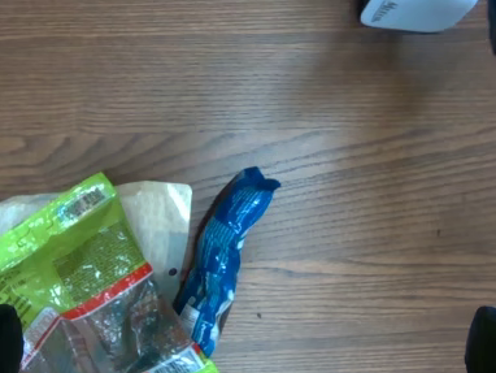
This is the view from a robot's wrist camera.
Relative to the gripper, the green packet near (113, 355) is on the left.
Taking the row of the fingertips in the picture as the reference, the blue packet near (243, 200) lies above it.
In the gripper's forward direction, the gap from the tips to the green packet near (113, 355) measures 15.6 centimetres.
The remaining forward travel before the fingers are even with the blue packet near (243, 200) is 23.1 centimetres.
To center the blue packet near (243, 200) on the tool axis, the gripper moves 0.4 centimetres right and 9.4 centimetres down.
